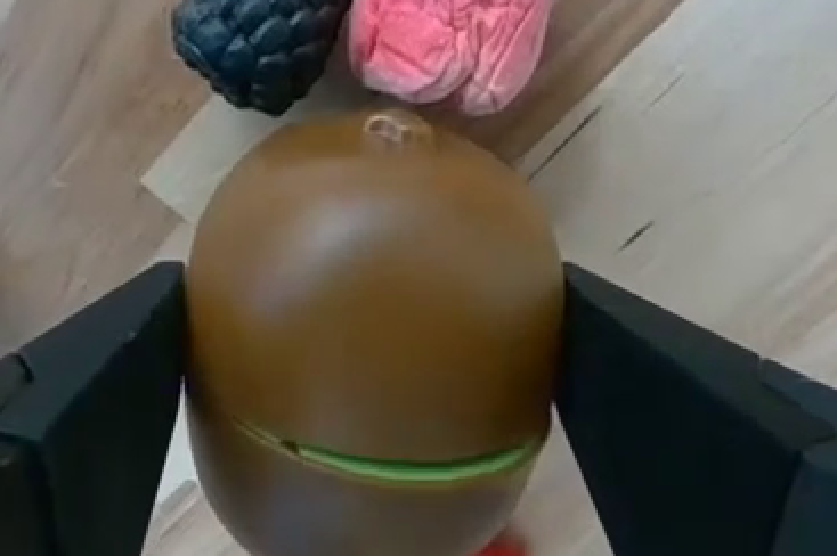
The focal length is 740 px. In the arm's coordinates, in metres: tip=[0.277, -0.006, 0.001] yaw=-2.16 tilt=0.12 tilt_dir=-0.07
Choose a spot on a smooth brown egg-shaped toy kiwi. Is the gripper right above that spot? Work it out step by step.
Smooth brown egg-shaped toy kiwi: at (372, 324)
Where the gripper would land: (379, 301)
Gap right in the image ≈ -0.001 m
Gap up in the image ≈ 0.005 m, after correcting for the viewing angle (in raw pixels, the point is below the landing spot)
Image right, in the arm's axes = (cos(yaw), sin(yaw)) = (cos(-2.16), sin(-2.16)) = (-0.556, -0.831)
Image up, in the arm's axes = (-sin(yaw), cos(yaw)) = (0.831, -0.556)
Move = gap right × image right + gap up × image up = -0.001 × (-0.556, -0.831) + 0.005 × (0.831, -0.556) = (0.005, -0.002) m
New position = tip + move = (0.277, -0.006) + (0.005, -0.002) = (0.282, -0.008) m
Distance to move = √(0.005² + (-0.002)²) = 0.005 m
Lined up (within 0.02 m)? 0.005 < 0.02, so yes
